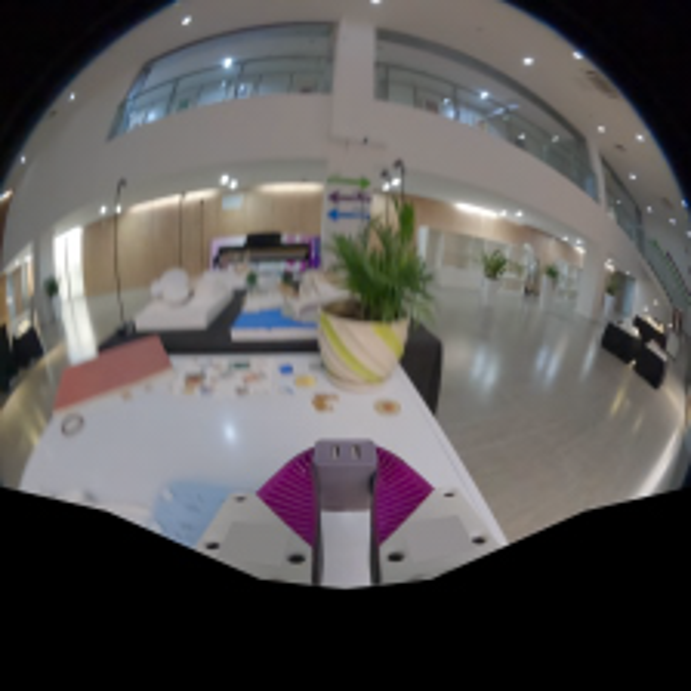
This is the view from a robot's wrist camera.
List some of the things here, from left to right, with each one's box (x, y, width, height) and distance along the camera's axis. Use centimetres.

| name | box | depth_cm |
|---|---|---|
| light blue mat | [151, 481, 80, 65] | 20.9 |
| potted green plant | [318, 194, 114, 198] | 45.1 |
| potted green plant | [481, 250, 28, 52] | 423.3 |
| potted green plant | [540, 262, 18, 37] | 466.6 |

